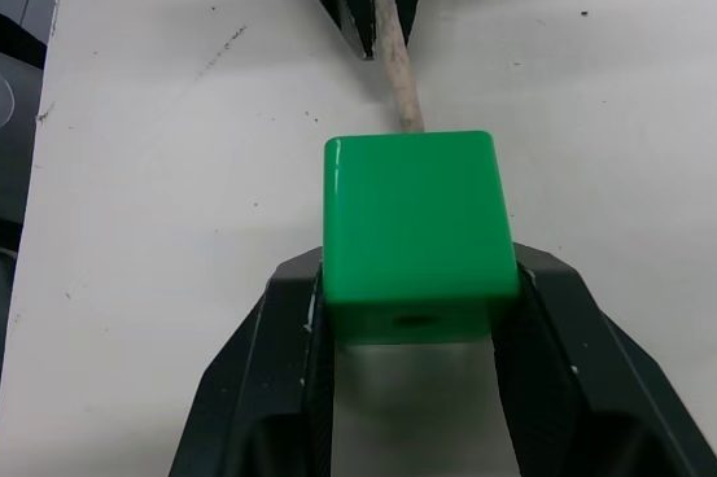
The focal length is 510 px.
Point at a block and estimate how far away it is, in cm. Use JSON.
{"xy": [420, 270], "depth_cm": 7.1}
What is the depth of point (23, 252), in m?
0.103
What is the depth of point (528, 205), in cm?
10.4
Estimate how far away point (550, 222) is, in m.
0.103
